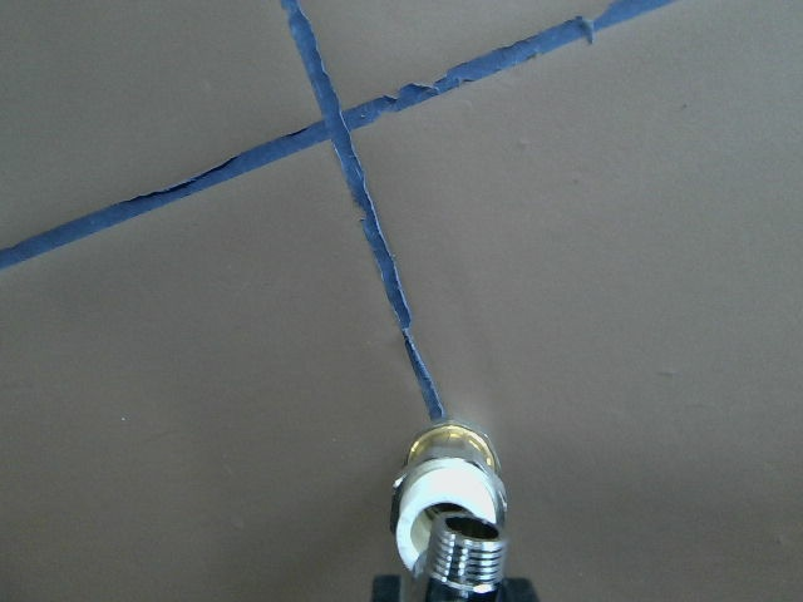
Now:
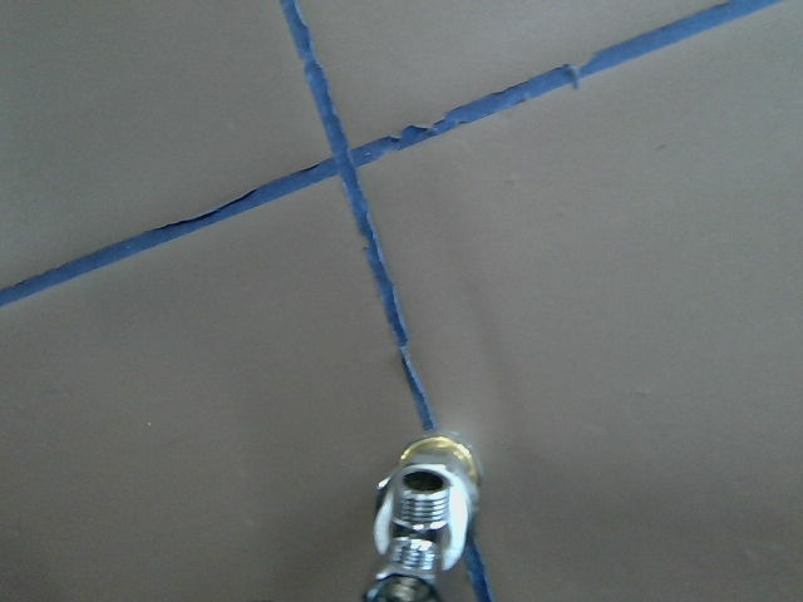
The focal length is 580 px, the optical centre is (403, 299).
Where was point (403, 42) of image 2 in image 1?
out of view
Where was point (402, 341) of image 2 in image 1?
[405, 322]
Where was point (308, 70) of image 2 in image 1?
[292, 22]
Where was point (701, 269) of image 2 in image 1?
[726, 236]
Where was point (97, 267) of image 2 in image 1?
[56, 248]
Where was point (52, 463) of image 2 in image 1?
[10, 469]
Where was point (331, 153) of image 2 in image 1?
[321, 115]
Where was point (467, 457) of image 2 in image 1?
[482, 445]
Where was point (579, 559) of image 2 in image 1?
[600, 551]
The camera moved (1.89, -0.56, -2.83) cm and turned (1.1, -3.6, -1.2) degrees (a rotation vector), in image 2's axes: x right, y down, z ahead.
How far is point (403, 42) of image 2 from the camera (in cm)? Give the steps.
Same point in image 1: out of view, so can't triangulate
Depth by eye ≈ 31.2 cm
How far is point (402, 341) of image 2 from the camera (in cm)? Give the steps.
Same point in image 1: (405, 322)
Lens distortion: small
Without the rotation = (405, 322) rotated by (-1.1, 3.6, 1.2) degrees = (441, 334)
Shift in x = 441 - 402 = 39 px
Pixels from centre = 441 - 403 = 38 px
Depth = (focal length * move right - pixels from centre * move ahead) / shift = (580 * 1.89 - 38 * (-2.83)) / 39 = (1096.2 - (-107.54)) / 39 = 1203.74 / 39 = 30.9 cm
